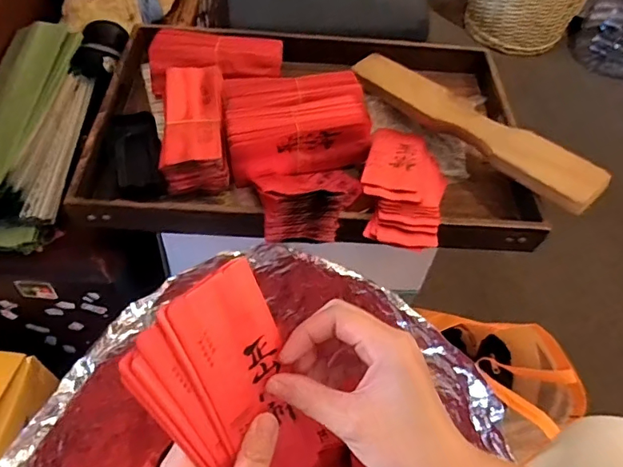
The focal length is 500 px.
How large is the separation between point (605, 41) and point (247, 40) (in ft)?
4.82

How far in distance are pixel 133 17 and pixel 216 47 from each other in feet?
0.62

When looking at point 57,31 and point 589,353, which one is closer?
point 57,31

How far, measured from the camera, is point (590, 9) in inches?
63.98

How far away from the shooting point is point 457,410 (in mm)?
435

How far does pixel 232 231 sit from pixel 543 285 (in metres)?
0.85

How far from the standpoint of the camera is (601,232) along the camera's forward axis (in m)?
1.18

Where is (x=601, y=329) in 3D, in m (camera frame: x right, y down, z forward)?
(0.614, 0.202, 1.060)

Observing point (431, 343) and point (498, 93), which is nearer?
point (431, 343)

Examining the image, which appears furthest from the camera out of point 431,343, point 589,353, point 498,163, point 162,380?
point 589,353

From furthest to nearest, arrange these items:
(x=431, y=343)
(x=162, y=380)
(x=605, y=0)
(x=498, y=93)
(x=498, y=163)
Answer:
1. (x=605, y=0)
2. (x=498, y=93)
3. (x=498, y=163)
4. (x=431, y=343)
5. (x=162, y=380)

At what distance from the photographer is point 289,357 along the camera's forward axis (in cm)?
29.8

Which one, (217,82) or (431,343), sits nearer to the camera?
(431,343)

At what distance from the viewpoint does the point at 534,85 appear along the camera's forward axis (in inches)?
60.20

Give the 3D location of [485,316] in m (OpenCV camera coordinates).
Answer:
(0.356, 0.170, 1.028)

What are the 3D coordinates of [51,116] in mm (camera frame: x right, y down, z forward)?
(-298, -134, 574)

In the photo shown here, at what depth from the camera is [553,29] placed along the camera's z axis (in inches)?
62.85

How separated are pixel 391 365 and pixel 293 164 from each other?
299 mm

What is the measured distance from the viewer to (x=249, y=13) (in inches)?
57.15

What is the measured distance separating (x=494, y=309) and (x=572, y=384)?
10.92 inches

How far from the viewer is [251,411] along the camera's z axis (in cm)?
29.5

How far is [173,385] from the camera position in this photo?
0.26m

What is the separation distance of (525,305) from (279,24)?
101.4 centimetres
